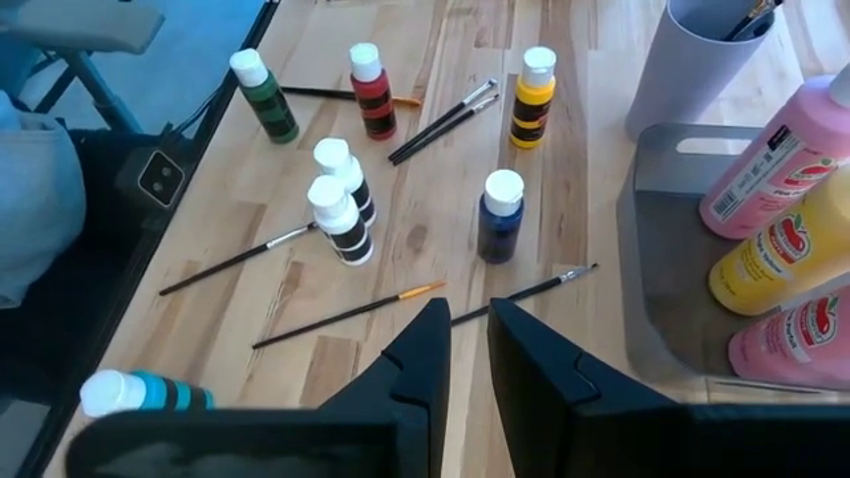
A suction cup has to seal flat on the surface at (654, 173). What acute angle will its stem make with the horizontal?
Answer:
4 degrees
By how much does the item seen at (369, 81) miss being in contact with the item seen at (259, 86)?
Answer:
72 millimetres
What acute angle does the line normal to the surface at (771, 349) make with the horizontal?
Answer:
0 degrees
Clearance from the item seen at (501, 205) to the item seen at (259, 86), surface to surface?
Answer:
224 millimetres
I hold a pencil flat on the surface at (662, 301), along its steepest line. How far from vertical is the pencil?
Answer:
87 degrees
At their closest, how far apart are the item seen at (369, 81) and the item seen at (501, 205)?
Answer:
150 millimetres
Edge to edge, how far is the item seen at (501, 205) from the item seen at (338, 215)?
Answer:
89 millimetres
